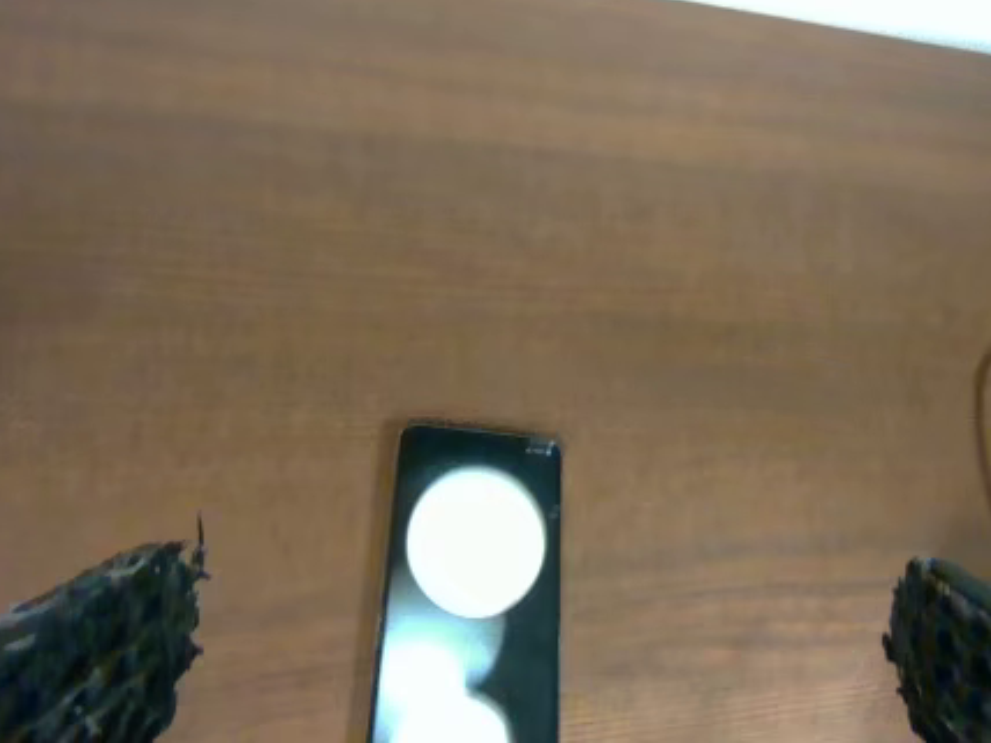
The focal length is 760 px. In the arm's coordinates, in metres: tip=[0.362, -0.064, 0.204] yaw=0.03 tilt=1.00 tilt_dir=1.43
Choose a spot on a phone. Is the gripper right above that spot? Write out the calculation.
Phone: pixel (471, 591)
Spot straight below the gripper: (403, 699)
Gap right in the image ≈ 0.022 m
Gap up in the image ≈ 0.039 m
Image right, in the arm's axes = (cos(yaw), sin(yaw)) = (cos(0.03), sin(0.03)) = (1.000, 0.030)
Image up, in the arm's axes = (-sin(yaw), cos(yaw)) = (-0.030, 1.000)
Move = gap right * image right + gap up * image up = 0.022 * (1.000, 0.030) + 0.039 * (-0.030, 1.000) = (0.021, 0.040) m
Goal = tip + move = (0.362, -0.064) + (0.021, 0.040) = (0.383, -0.024) m
Length of the move = sqrt(0.021^2 + 0.040^2) = 0.045 m
Lined up (within 0.02 m)? 0.045 >= 0.02, so no
